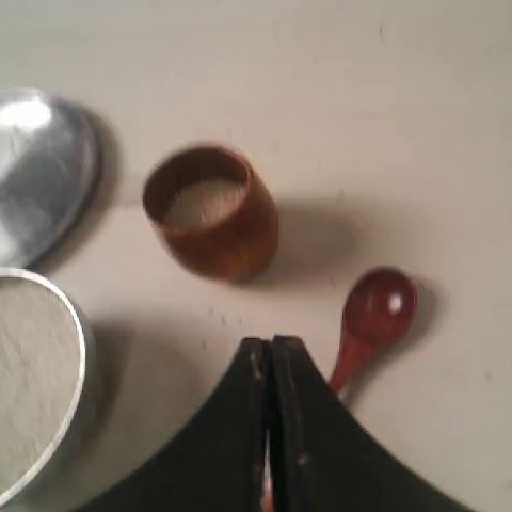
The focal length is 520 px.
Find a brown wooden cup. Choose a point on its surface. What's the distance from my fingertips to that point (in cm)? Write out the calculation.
Where the fingertips would meet: pixel (272, 374), depth ≈ 12.0 cm
Brown wooden cup: pixel (229, 250), depth ≈ 29.5 cm
Forward = object depth - fingertip depth = 29.5 - 12.0 = 17.5 cm
Right of the fingertips ≈ -2.5 cm
Down from the fingertips ≈ -2.3 cm
Distance = sqrt(forward^2 + right^2 + down^2) = sqrt(17.5^2 + (-2.5)^2 + (-2.3)^2) = 17.8 cm
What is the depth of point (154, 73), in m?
0.471
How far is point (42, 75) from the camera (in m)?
0.500
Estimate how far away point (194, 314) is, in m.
0.345
